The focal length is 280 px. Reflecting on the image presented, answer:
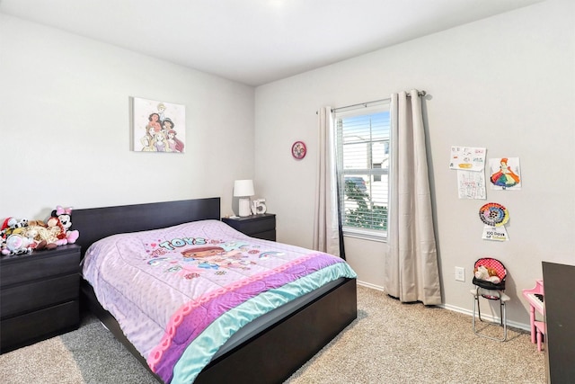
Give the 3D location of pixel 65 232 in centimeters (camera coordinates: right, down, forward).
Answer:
(-187, 34, 239)

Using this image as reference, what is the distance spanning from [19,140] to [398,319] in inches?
137

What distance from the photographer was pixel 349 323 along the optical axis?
2.34m

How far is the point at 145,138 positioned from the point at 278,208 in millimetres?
1857

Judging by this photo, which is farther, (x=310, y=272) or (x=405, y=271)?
(x=405, y=271)

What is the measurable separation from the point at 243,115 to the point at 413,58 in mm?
2271

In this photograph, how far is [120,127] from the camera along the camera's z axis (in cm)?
287

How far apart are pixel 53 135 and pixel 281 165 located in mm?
2415

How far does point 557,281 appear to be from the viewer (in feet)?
4.13

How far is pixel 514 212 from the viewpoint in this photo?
7.48 feet

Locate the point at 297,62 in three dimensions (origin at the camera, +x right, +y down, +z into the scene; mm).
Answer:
(118, -1483, 3254)

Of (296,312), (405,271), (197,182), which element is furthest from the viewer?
(197,182)

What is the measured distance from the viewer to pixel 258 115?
4152mm

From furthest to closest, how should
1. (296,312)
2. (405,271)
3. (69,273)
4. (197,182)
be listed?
(197,182) > (405,271) > (69,273) > (296,312)

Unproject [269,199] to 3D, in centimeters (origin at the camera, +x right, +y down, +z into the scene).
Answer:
(-26, 10, 406)

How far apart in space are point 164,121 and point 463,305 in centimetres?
350

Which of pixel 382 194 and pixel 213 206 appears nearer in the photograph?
pixel 382 194

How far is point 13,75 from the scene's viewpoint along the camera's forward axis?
90.2 inches

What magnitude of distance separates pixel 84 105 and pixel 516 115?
12.2 feet

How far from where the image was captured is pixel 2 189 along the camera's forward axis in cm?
225

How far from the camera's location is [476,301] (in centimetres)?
248

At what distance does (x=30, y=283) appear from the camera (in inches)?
81.8
